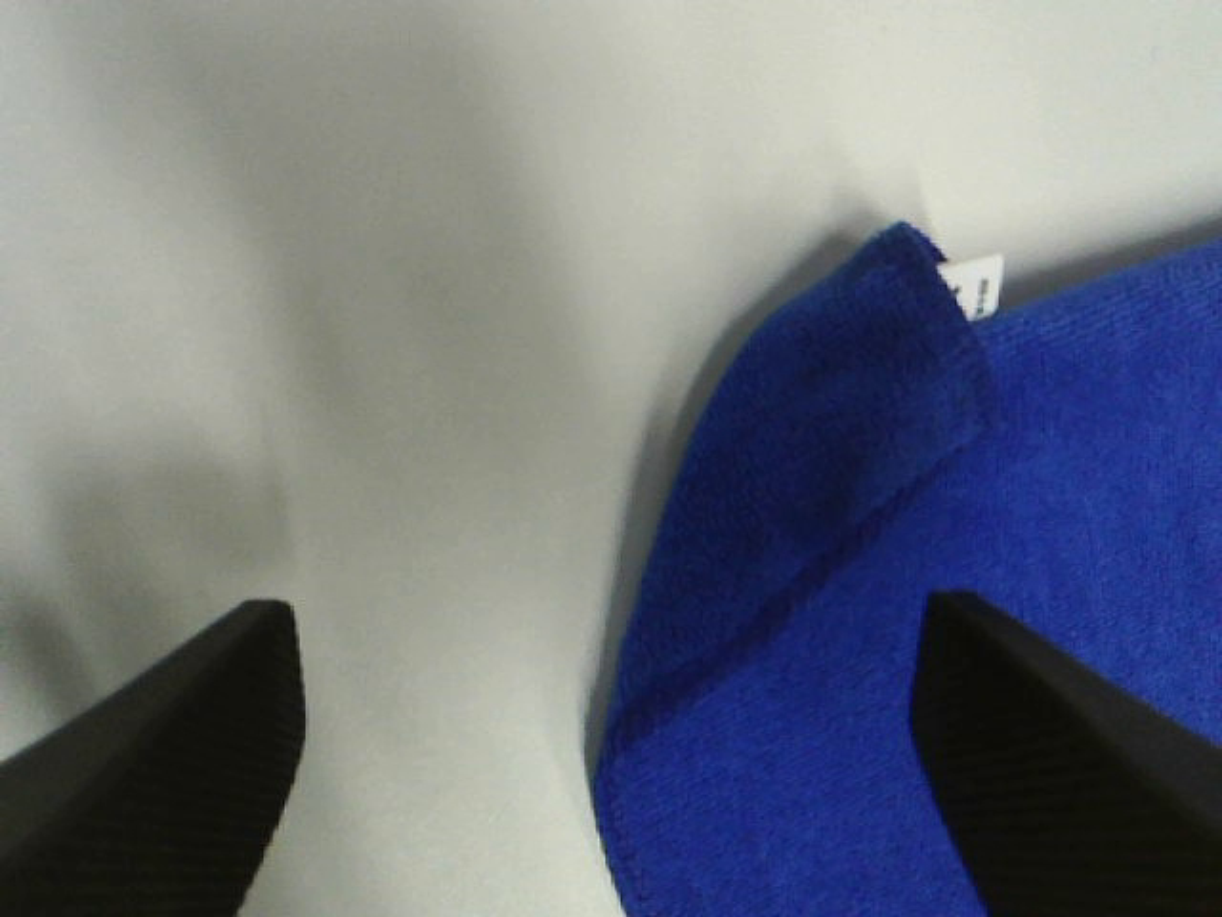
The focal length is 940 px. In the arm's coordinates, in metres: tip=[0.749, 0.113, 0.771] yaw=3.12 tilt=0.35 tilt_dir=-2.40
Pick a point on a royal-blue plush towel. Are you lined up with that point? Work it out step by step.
Royal-blue plush towel: pixel (888, 449)
Going straight down, the gripper lands at: (541, 574)
Gap right in the image ≈ 0.050 m
Gap up in the image ≈ 0.024 m
Image right, in the arm's axes = (cos(yaw), sin(yaw)) = (cos(3.12), sin(3.12)) = (-1.000, 0.022)
Image up, in the arm's axes = (-sin(yaw), cos(yaw)) = (-0.022, -1.000)
Move = gap right · image right + gap up · image up = 0.050 · (-1.000, 0.022) + 0.024 · (-0.022, -1.000) = (-0.051, -0.023) m
New position = tip + move = (0.749, 0.113) + (-0.051, -0.023) = (0.698, 0.090) m
Distance to move = √((-0.051)² + (-0.023)²) = 0.056 m
Lined up (within 0.02 m)? 0.056 ≥ 0.02, so no
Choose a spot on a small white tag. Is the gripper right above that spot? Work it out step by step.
Small white tag: pixel (974, 281)
Going straight down, the gripper lands at: (541, 574)
Gap right in the image ≈ 0.070 m
Gap up in the image ≈ 0.051 m
Image right, in the arm's axes = (cos(yaw), sin(yaw)) = (cos(3.12), sin(3.12)) = (-1.000, 0.022)
Image up, in the arm's axes = (-sin(yaw), cos(yaw)) = (-0.022, -1.000)
Move = gap right · image right + gap up · image up = 0.070 · (-1.000, 0.022) + 0.051 · (-0.022, -1.000) = (-0.071, -0.049) m
New position = tip + move = (0.749, 0.113) + (-0.071, -0.049) = (0.678, 0.064) m
Distance to move = √((-0.071)² + (-0.049)²) = 0.086 m
Lined up (within 0.02 m)? 0.086 ≥ 0.02, so no
